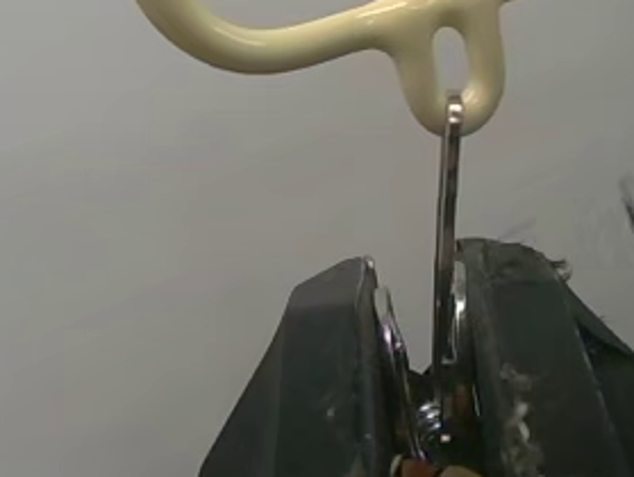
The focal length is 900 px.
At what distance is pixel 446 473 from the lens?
9.5 centimetres

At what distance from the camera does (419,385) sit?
96mm

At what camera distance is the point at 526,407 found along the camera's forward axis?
2.74 inches

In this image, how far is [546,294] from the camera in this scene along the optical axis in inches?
3.40

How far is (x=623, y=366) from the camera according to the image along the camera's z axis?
3.06 inches

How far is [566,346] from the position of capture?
7.6 cm

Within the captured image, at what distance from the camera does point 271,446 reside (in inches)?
2.81

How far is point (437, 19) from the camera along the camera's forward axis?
0.115m
